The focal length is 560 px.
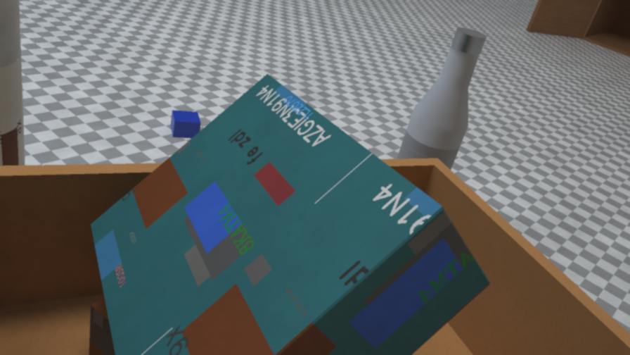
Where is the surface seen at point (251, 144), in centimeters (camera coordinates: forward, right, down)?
(34.0, -3.8, -2.0)

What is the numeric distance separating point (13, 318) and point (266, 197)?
0.26m

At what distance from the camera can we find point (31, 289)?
1.415ft

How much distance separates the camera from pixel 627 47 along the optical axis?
6.471 ft

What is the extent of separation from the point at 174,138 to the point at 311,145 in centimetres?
44.9

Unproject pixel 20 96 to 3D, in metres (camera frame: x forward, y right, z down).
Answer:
(0.468, -0.244, -0.067)

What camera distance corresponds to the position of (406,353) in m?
0.26

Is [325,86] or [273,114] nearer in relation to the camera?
[273,114]

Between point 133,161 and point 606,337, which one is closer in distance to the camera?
point 606,337

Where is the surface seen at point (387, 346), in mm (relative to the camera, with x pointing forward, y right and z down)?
(247, 32, 74)

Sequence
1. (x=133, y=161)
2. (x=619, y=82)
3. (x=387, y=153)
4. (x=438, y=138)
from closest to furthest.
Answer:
(x=438, y=138), (x=133, y=161), (x=387, y=153), (x=619, y=82)

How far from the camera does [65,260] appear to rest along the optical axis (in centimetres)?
42.9

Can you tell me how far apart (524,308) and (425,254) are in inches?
10.00

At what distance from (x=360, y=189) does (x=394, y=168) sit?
265 millimetres

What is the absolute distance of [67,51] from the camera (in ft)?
2.88

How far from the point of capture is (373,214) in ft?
0.80

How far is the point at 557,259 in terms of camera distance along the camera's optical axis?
0.67 metres

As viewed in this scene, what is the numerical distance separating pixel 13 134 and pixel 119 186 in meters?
0.13

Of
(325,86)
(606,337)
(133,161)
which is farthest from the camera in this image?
(325,86)

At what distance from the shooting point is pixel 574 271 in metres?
0.66

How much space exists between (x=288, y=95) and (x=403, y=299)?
165 millimetres

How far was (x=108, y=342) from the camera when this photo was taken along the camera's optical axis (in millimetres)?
359

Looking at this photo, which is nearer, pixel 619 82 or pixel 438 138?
pixel 438 138
